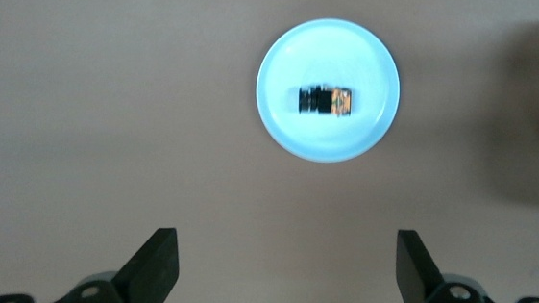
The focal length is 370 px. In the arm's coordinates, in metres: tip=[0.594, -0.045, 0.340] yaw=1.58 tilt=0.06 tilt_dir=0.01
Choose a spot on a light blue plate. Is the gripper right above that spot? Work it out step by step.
Light blue plate: at (327, 47)
Where the gripper would land: (302, 117)
Gap right in the image ≈ 0.034 m
Gap up in the image ≈ 0.093 m
Image right, in the arm's axes = (cos(yaw), sin(yaw)) = (cos(1.58), sin(1.58)) = (-0.009, 1.000)
Image up, in the arm's axes = (-sin(yaw), cos(yaw)) = (-1.000, -0.009)
Move = gap right × image right + gap up × image up = 0.034 × (-0.009, 1.000) + 0.093 × (-1.000, -0.009) = (-0.093, 0.033) m
Target = tip + move = (0.594, -0.045) + (-0.093, 0.033) = (0.501, -0.012) m
Distance to move = √((-0.093)² + 0.033²) = 0.099 m
Lined up (within 0.02 m)? 0.099 ≥ 0.02, so no
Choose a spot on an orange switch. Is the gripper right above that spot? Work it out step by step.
Orange switch: at (326, 102)
Where the gripper would land: (302, 117)
Gap right in the image ≈ 0.031 m
Gap up in the image ≈ 0.023 m
Image right, in the arm's axes = (cos(yaw), sin(yaw)) = (cos(1.58), sin(1.58)) = (-0.009, 1.000)
Image up, in the arm's axes = (-sin(yaw), cos(yaw)) = (-1.000, -0.009)
Move = gap right × image right + gap up × image up = 0.031 × (-0.009, 1.000) + 0.023 × (-1.000, -0.009) = (-0.023, 0.031) m
Target = tip + move = (0.594, -0.045) + (-0.023, 0.031) = (0.571, -0.014) m
Distance to move = √((-0.023)² + 0.031²) = 0.039 m
Lined up (within 0.02 m)? 0.039 ≥ 0.02, so no
